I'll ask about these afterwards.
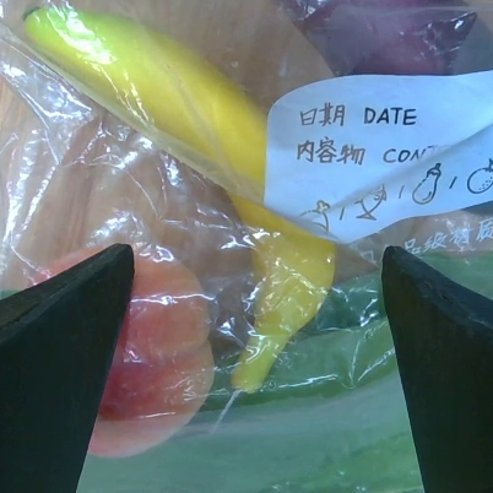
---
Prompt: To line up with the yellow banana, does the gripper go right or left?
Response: left

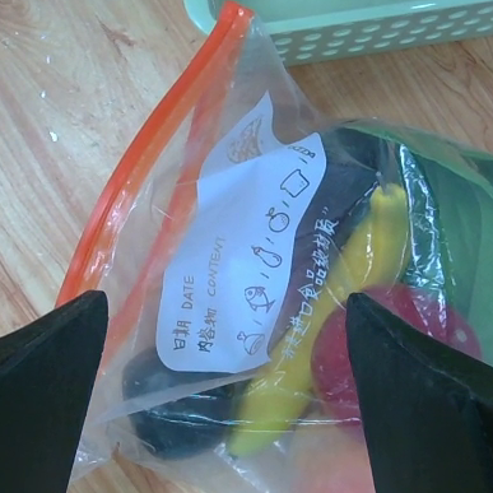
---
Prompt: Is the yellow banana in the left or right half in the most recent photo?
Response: right

